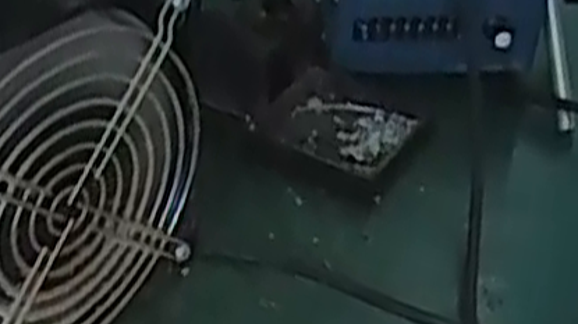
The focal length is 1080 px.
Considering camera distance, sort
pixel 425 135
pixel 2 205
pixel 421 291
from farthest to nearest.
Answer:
pixel 425 135 > pixel 421 291 > pixel 2 205

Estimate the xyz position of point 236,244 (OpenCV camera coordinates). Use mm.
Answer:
(-22, 34, 451)

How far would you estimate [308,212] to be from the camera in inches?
18.46

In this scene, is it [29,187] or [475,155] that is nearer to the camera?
[29,187]

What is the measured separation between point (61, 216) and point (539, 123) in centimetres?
24.1

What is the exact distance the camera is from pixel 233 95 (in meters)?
0.464

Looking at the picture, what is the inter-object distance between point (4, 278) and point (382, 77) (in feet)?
0.713

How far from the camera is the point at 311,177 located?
0.474 metres

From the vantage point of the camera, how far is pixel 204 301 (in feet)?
1.403

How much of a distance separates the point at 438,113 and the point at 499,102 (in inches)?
1.09

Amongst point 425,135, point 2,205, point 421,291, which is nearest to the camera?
point 2,205

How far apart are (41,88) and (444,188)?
0.224 m

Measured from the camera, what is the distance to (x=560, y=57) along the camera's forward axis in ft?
1.511

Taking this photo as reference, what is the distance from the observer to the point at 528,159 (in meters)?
0.496

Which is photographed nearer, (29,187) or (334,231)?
(29,187)

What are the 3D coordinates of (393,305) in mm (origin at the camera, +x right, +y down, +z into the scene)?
(42, 58, 437)

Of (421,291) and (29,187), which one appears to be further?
(421,291)

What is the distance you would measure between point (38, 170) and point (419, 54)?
21.0cm

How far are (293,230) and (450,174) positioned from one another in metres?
0.084

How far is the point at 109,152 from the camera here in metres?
0.359

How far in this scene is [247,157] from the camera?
467mm

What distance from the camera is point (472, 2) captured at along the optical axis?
1.499 feet

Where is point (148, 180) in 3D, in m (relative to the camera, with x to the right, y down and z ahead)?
(-0.050, 0.006, 0.381)
